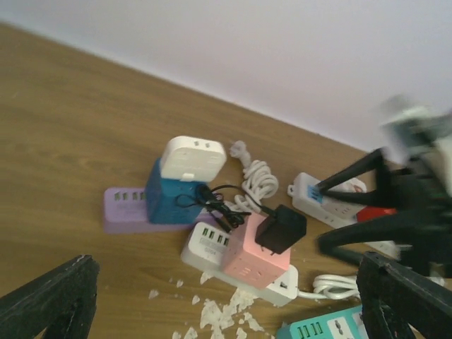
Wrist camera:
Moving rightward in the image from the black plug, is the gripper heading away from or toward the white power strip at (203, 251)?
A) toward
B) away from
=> B
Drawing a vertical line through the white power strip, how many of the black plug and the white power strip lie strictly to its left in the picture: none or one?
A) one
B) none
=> B
